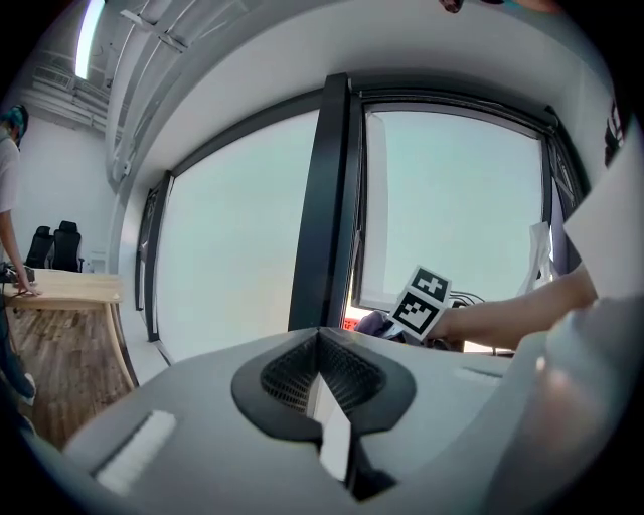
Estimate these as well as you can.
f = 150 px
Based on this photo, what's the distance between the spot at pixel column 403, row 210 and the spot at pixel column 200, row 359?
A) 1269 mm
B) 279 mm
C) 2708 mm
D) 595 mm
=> D
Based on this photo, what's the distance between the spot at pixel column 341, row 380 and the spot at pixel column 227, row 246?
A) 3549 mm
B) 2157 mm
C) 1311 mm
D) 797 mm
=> D
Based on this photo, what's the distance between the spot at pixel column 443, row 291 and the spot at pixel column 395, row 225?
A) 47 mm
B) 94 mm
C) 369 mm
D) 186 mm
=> C
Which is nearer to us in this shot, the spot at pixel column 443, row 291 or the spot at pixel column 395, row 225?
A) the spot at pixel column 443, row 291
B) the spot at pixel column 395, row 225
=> A
